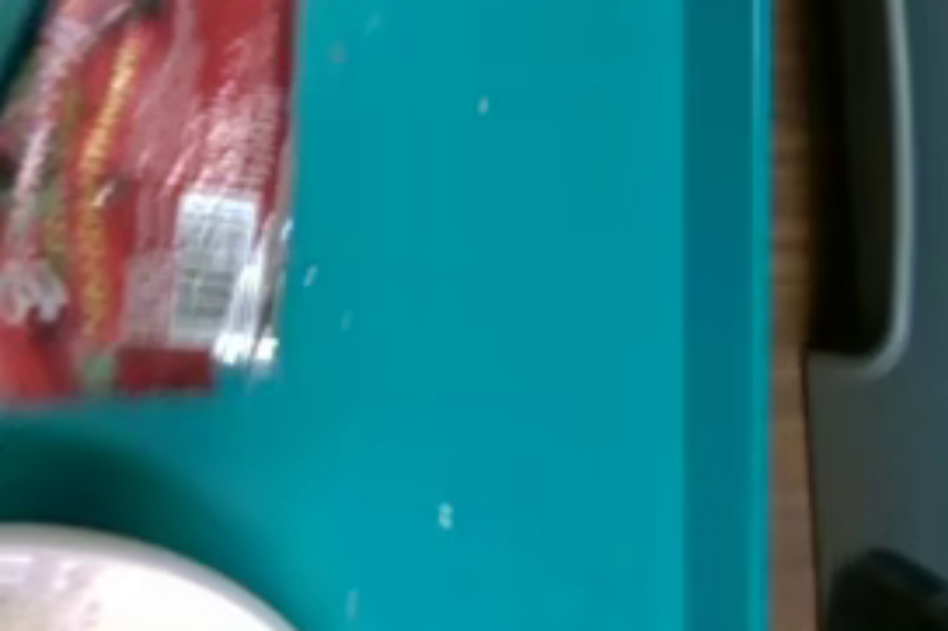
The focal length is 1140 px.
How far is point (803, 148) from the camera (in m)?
0.300
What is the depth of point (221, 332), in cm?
23.4
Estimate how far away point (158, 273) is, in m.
0.223
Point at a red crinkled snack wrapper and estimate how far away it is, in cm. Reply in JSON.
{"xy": [127, 245], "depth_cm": 21.8}
